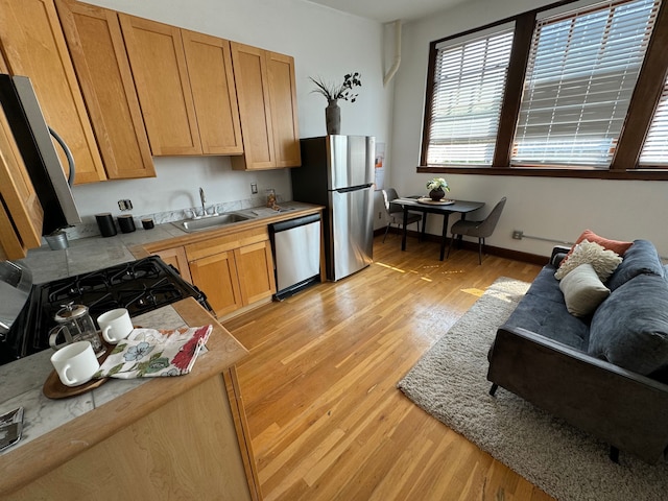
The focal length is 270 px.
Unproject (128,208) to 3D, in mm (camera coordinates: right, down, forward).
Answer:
(-1703, -351, 2277)

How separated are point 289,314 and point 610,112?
371cm

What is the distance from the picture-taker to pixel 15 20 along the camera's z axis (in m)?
1.44

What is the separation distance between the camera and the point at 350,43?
3439 millimetres

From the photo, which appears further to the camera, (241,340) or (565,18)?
(565,18)

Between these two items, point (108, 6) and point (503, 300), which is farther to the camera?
point (503, 300)

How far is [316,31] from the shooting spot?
3.09 metres

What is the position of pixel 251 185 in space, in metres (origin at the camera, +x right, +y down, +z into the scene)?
(-0.89, -0.70, 2.94)

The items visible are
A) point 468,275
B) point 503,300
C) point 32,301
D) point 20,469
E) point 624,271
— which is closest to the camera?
point 20,469

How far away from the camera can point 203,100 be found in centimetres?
217

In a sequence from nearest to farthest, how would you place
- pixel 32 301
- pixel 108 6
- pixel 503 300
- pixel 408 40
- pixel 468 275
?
pixel 32 301
pixel 108 6
pixel 503 300
pixel 468 275
pixel 408 40

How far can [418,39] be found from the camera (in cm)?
374

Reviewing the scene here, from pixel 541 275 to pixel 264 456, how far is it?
2.36 metres

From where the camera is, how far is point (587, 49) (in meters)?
2.72

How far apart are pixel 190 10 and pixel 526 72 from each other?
3440 millimetres

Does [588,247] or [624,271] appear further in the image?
[588,247]

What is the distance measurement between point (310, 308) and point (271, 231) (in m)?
0.83

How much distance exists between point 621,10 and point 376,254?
3.37 meters

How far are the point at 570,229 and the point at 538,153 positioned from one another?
94 centimetres

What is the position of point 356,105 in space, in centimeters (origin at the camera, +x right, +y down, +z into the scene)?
(31, -198, 375)

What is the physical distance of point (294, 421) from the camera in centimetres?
157

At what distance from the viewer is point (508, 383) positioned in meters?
1.48

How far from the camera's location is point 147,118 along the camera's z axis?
77.5 inches
